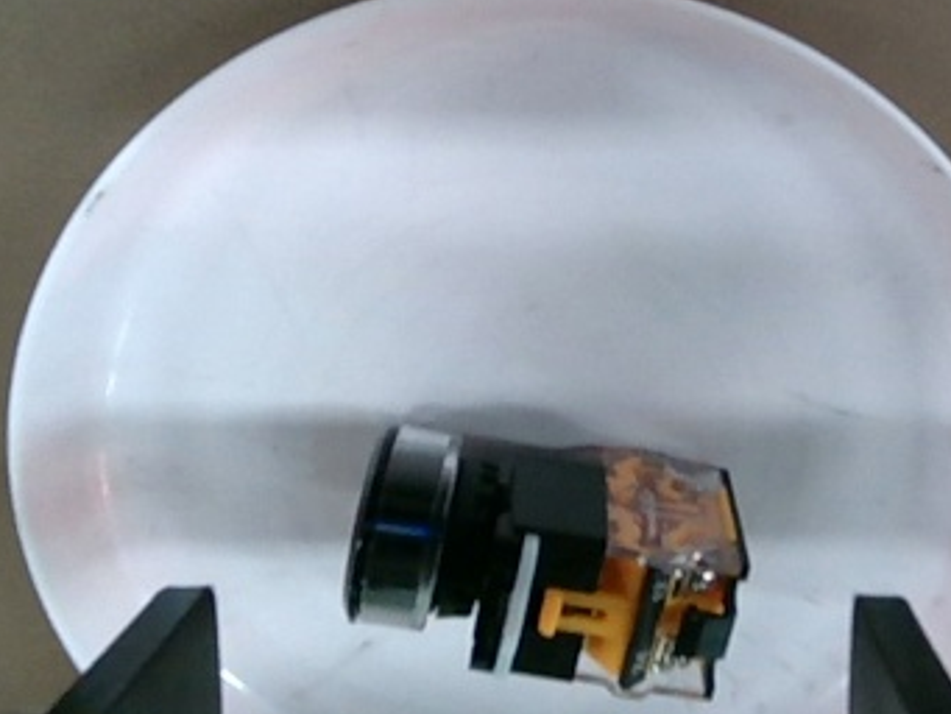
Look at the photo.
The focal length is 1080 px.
Q1. Straight-line distance, gripper fingertips to the white plate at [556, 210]? Report lengths in inches.
A1. 2.8 inches.

